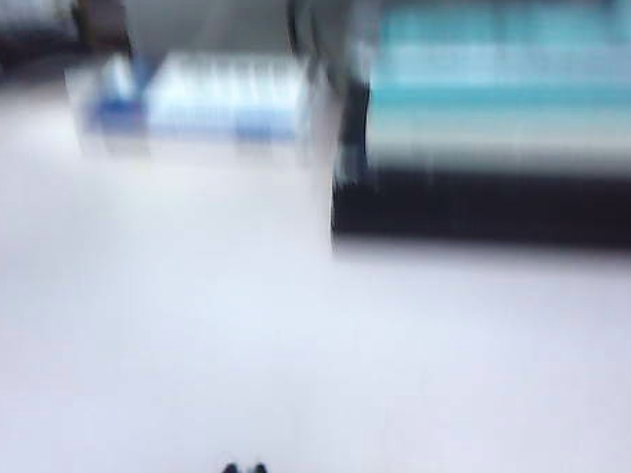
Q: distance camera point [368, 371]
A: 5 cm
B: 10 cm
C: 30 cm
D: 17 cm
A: C: 30 cm
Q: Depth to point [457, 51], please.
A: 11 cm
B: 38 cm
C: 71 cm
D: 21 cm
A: B: 38 cm
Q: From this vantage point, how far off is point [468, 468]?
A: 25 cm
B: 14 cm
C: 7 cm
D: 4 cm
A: A: 25 cm
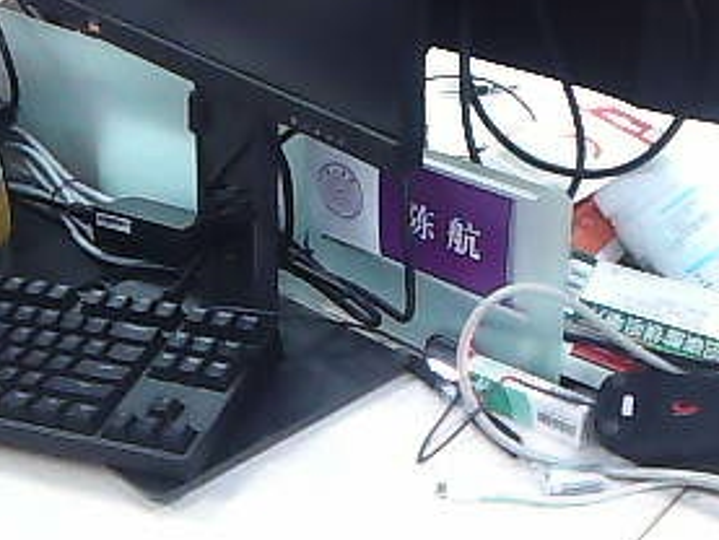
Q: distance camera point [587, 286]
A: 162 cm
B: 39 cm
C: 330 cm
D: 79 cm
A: D: 79 cm
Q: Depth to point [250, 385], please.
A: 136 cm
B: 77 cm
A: B: 77 cm
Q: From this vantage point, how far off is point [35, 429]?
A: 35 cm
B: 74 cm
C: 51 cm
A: B: 74 cm
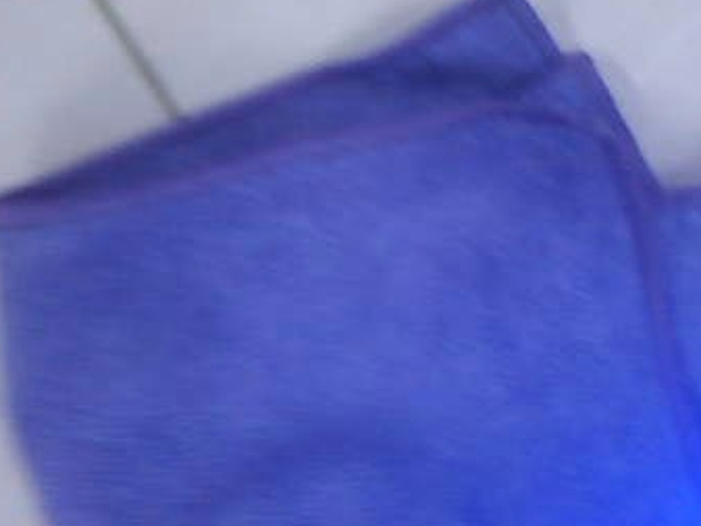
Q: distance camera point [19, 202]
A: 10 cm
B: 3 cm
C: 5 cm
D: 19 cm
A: D: 19 cm
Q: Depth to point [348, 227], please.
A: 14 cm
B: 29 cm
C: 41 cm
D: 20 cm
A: D: 20 cm
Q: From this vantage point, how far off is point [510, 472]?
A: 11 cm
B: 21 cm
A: B: 21 cm
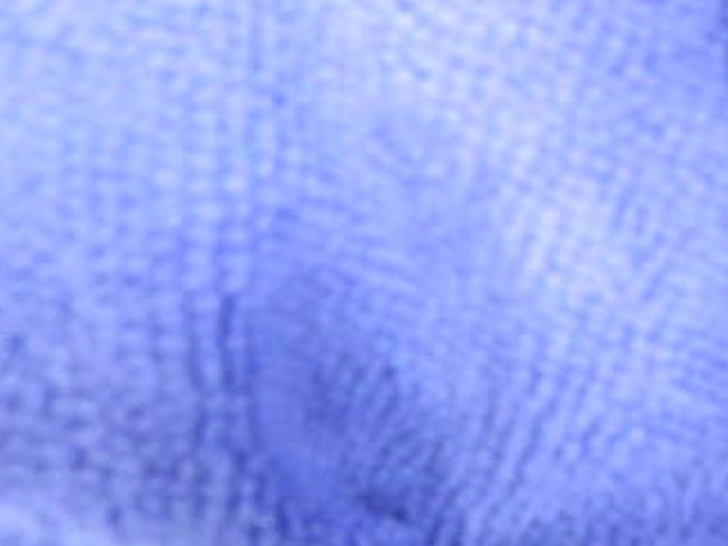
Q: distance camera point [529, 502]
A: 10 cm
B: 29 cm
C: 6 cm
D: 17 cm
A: A: 10 cm
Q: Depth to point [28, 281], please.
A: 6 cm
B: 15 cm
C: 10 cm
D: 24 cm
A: C: 10 cm
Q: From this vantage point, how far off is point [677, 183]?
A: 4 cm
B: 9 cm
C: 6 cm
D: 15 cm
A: B: 9 cm
